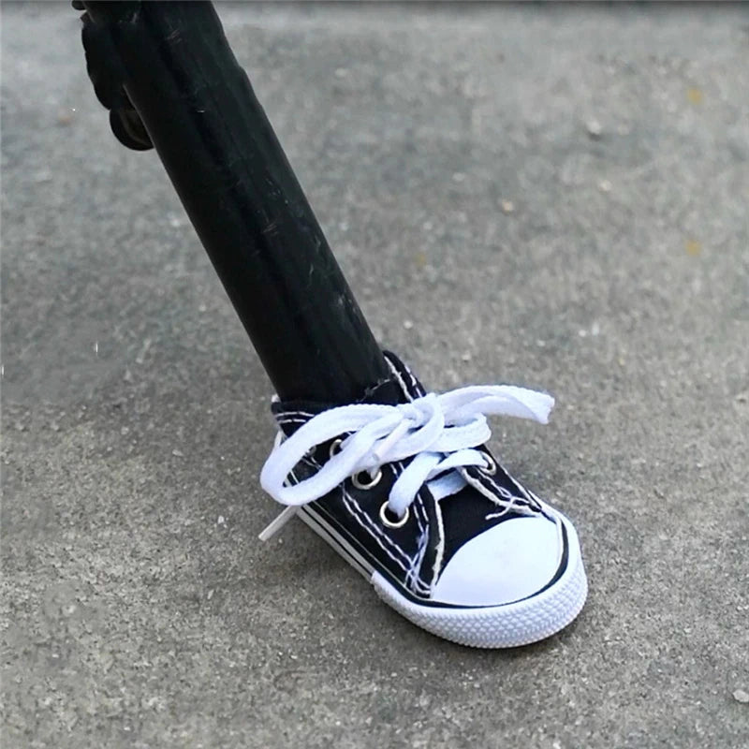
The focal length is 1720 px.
max dimension of the white rubber toe cap seen at column 502, row 564: 2.7 centimeters
the white rubber sole seen at column 480, row 618 span across: 3.0 centimeters
required jaw opening for the black canvas upper seen at column 426, row 514: 3.4 centimeters
the white rubber sole seen at column 480, row 618 z-depth: 32.2 centimeters
longest extent of the miniature canvas shoe seen at column 432, row 509: 7.1 centimeters
camera depth of the white shoelace seen at column 398, row 441: 33.2 centimeters
